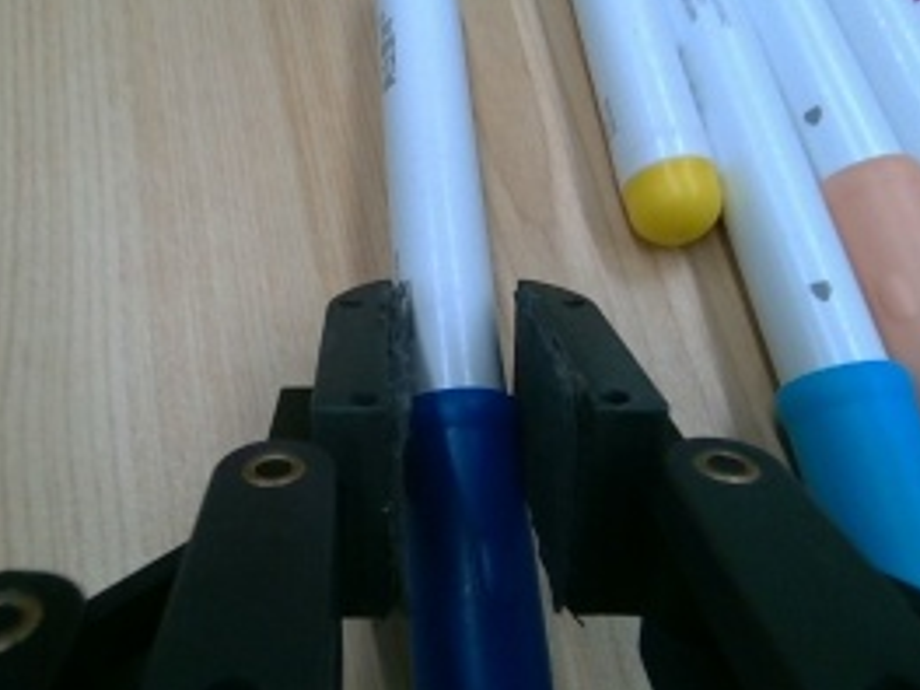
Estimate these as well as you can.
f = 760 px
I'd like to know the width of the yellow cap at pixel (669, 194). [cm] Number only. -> 1.5
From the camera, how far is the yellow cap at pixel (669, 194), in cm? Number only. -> 11.9
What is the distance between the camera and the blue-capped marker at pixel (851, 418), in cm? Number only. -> 10.0
